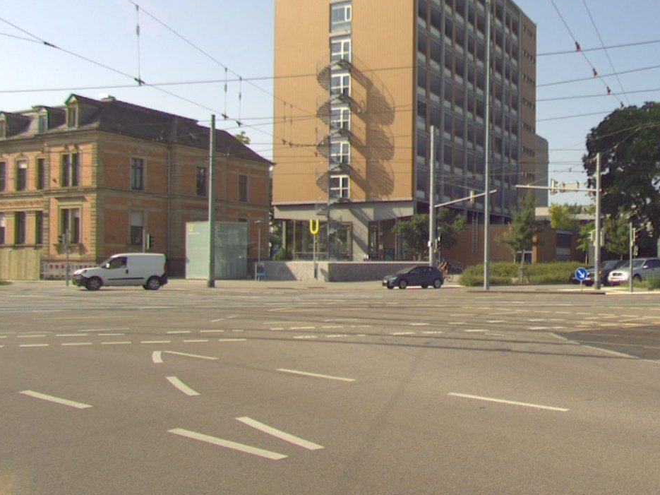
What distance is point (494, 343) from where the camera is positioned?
1324cm

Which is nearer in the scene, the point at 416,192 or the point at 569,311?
the point at 569,311

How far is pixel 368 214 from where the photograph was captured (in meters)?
75.4

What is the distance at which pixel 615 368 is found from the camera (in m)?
9.74

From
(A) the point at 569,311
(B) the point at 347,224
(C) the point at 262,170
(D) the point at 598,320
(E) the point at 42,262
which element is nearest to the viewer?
(D) the point at 598,320

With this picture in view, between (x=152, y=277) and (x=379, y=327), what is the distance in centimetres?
2308

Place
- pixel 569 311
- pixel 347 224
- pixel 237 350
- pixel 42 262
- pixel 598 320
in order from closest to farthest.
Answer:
pixel 237 350 < pixel 598 320 < pixel 569 311 < pixel 42 262 < pixel 347 224

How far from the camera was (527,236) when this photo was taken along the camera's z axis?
5080cm

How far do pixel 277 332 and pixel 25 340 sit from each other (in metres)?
4.76

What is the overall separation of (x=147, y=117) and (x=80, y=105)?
6900mm

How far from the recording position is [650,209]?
72.1m

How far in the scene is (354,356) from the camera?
11.4m

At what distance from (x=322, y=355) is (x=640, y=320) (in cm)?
1055

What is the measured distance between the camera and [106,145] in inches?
2232

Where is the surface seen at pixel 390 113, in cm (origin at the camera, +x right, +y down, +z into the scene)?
(642, -1367, 7382)

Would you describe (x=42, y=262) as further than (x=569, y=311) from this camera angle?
Yes

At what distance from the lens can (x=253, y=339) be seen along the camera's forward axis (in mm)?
14662

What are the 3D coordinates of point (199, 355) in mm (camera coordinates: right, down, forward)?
(-2070, 1706, 11929)

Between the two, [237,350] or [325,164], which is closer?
[237,350]

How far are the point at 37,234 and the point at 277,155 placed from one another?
28509mm

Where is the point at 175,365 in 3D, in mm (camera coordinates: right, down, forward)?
(-2169, 1652, 10603)

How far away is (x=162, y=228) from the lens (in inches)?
2412

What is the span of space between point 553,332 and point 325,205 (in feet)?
208
